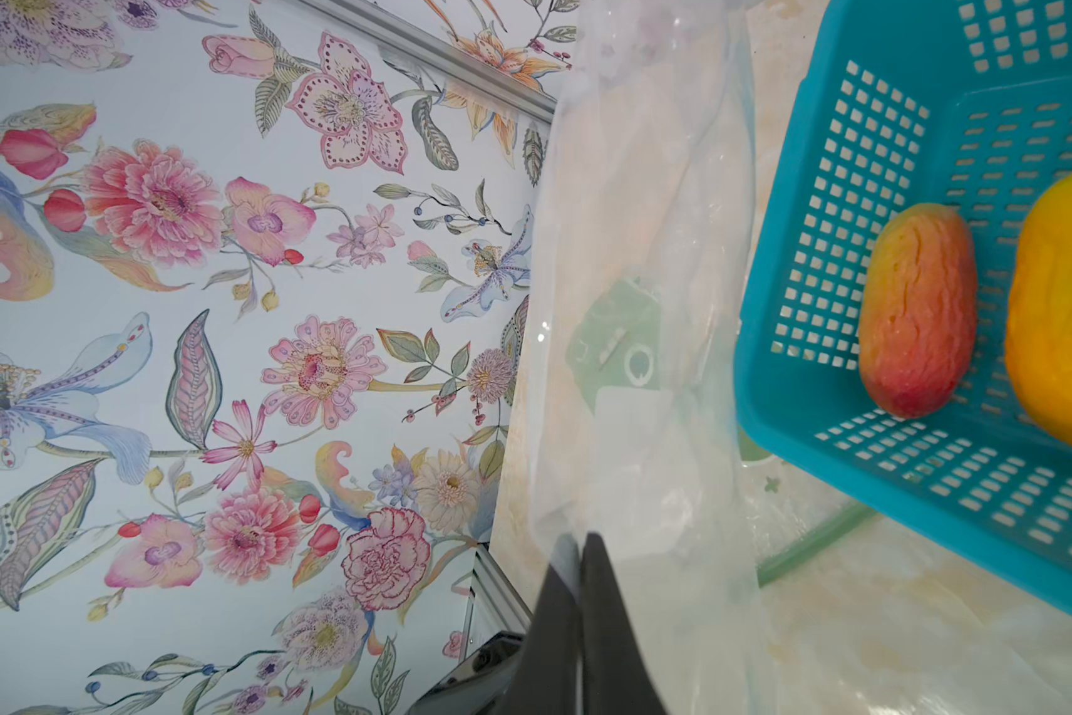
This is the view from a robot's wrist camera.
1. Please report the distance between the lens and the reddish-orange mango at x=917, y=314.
22.6 centimeters
